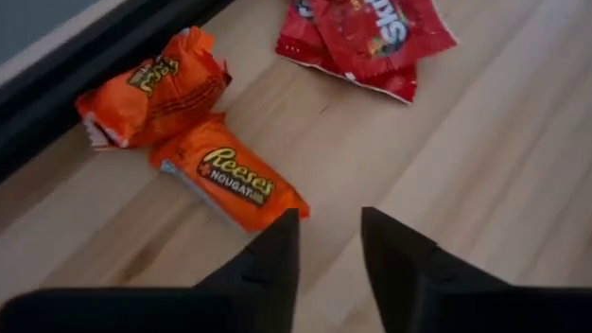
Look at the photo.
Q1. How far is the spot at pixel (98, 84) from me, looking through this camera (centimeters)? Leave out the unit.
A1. 13.0

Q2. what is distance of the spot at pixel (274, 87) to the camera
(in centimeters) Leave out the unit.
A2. 16.2

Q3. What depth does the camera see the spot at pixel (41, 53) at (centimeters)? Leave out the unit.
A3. 13.0

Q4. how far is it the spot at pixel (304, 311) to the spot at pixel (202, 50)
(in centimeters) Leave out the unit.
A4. 12.8

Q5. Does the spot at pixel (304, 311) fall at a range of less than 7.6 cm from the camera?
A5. No

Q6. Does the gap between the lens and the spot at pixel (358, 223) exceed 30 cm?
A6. No

